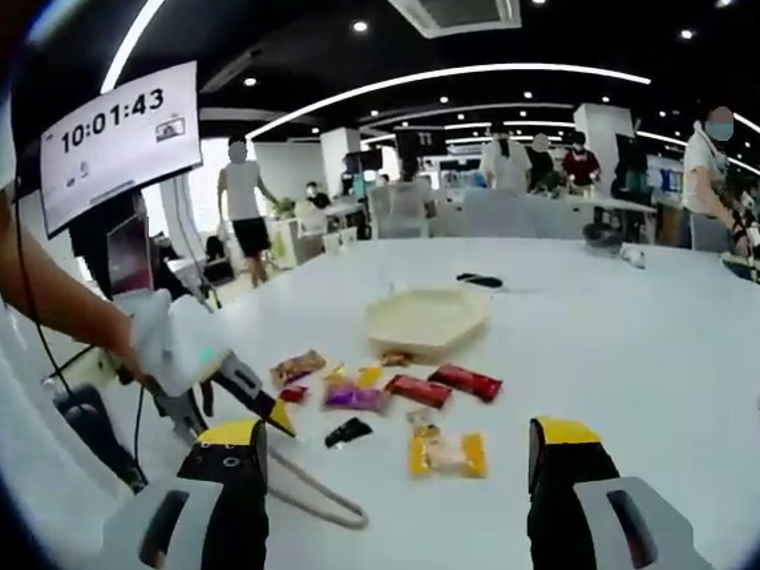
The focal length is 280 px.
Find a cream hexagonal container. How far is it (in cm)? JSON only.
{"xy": [431, 320], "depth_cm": 50.3}
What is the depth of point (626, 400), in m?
0.244
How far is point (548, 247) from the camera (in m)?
0.879
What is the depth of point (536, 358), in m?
0.367
